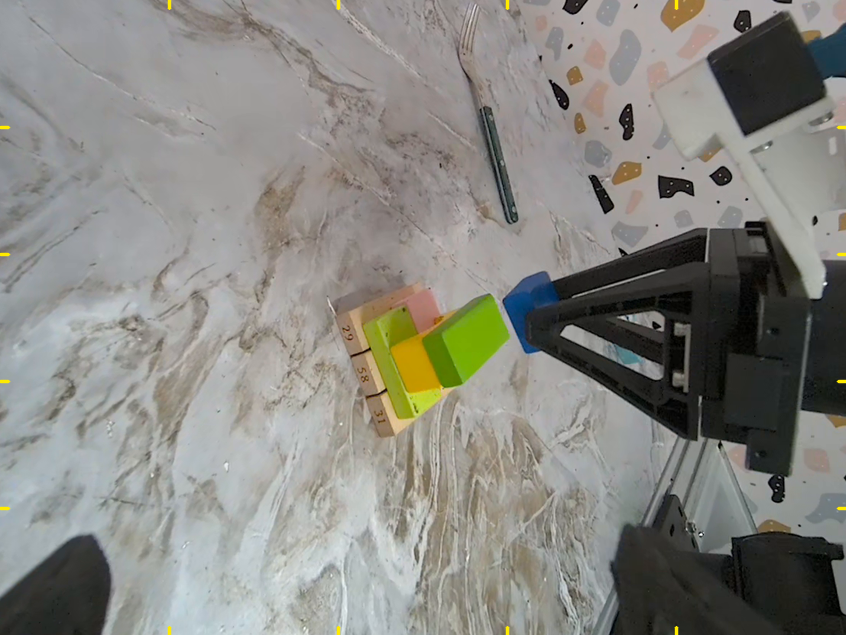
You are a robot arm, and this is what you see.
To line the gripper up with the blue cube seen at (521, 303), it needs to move 80 mm to the right.
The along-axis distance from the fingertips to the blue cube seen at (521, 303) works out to 161 mm.
